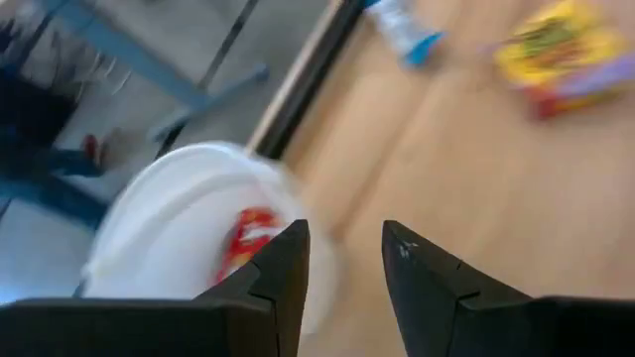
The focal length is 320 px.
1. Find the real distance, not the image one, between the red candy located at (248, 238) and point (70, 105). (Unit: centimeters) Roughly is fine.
268 cm
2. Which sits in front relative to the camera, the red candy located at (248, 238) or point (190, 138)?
the red candy located at (248, 238)
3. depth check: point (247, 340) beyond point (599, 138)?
no
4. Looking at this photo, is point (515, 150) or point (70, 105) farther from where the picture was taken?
point (70, 105)
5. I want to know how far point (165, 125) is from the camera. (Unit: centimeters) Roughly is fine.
176 cm
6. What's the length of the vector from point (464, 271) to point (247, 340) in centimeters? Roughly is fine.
5 cm
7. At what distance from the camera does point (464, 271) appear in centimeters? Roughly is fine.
7 cm
